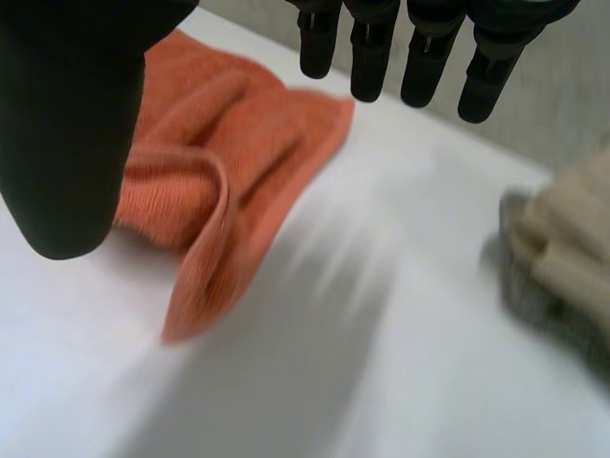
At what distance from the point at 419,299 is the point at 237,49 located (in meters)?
0.496

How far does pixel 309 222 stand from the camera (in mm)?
310

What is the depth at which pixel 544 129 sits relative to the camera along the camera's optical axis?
0.586 m

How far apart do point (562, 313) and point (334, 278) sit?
0.175 meters

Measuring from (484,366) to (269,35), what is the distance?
0.638m

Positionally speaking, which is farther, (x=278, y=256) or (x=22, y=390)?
(x=278, y=256)

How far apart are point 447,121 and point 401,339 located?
49.2 cm

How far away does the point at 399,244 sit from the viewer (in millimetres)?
326

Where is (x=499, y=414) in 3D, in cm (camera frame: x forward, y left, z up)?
(23.6, -12.1, -11.5)

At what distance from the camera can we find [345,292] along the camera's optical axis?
268 millimetres

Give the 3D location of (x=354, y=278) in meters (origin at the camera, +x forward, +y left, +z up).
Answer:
(0.280, -0.036, -0.036)

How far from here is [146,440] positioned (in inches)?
6.88

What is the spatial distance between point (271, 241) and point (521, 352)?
0.199 metres

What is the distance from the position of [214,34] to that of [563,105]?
1.815 ft

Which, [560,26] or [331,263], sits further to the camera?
[560,26]

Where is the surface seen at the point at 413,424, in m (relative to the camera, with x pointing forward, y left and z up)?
(0.218, -0.062, -0.112)

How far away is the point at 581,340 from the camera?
11.56 inches

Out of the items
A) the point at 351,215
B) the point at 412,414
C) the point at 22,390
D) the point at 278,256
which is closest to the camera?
the point at 22,390

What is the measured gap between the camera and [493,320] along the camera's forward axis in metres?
0.291

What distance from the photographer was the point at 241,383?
0.203 meters

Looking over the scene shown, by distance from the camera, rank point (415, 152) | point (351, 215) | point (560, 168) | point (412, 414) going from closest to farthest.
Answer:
point (412, 414) → point (351, 215) → point (415, 152) → point (560, 168)

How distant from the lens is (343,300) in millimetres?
262
